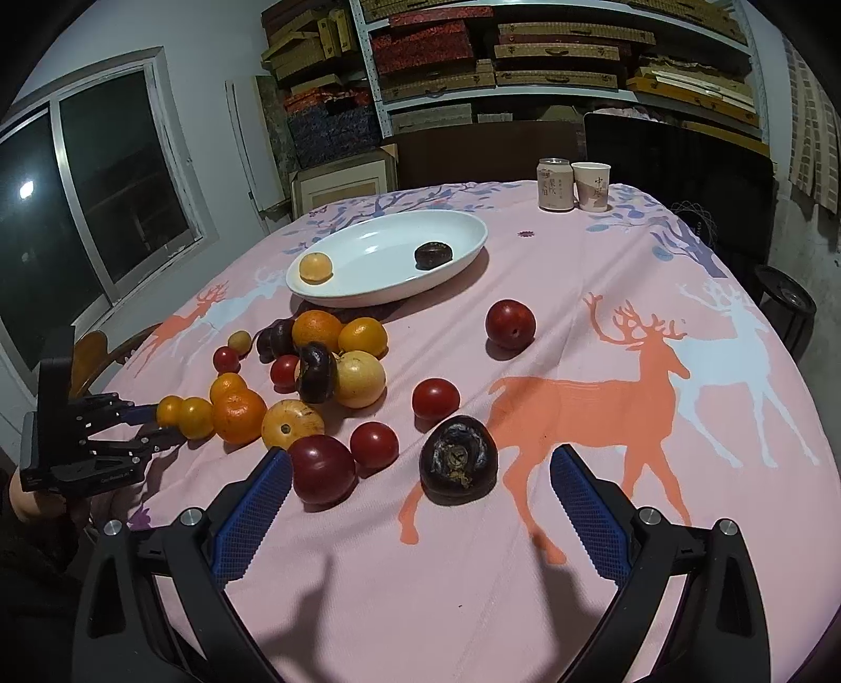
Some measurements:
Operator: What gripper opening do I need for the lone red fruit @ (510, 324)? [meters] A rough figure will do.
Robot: Somewhere near 0.04 m.
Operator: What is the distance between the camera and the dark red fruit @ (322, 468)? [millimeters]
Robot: That's 160 mm.
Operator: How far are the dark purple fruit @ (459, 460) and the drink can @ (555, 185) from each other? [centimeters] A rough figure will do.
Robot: It comes to 49 cm.
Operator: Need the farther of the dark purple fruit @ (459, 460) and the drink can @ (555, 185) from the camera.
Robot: It's the drink can.
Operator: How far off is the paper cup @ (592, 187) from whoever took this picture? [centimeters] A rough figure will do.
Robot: Its depth is about 44 cm.
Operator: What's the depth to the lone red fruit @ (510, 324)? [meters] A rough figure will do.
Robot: Roughly 0.23 m.
